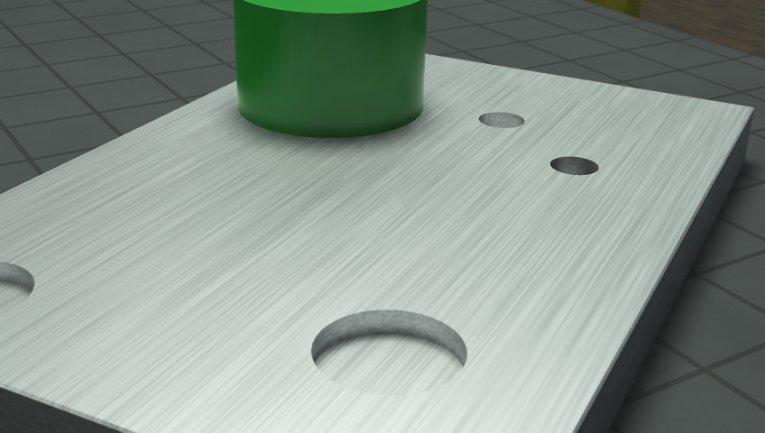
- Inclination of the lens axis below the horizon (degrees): 26
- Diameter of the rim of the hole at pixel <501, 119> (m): 0.013
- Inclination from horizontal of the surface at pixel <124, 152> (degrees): 0
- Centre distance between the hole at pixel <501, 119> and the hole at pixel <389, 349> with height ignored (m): 0.125
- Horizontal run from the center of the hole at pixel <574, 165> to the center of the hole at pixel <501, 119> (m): 0.036
